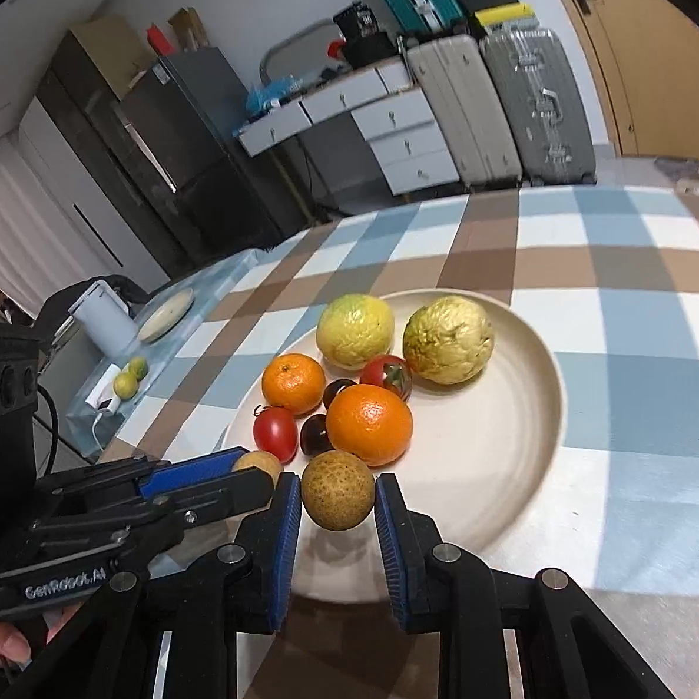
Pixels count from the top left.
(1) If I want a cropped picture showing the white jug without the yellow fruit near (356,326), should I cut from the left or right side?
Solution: right
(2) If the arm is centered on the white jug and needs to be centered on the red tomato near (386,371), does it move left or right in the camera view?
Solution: right
